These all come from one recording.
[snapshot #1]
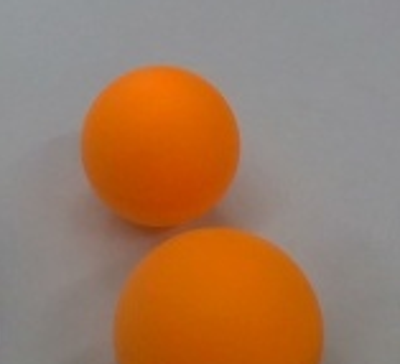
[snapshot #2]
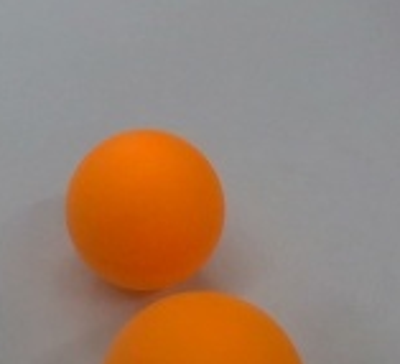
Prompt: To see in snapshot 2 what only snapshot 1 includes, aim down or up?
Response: down

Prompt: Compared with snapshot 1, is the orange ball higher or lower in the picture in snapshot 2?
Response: lower

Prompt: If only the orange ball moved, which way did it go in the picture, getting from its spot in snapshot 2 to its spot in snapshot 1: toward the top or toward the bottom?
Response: toward the top

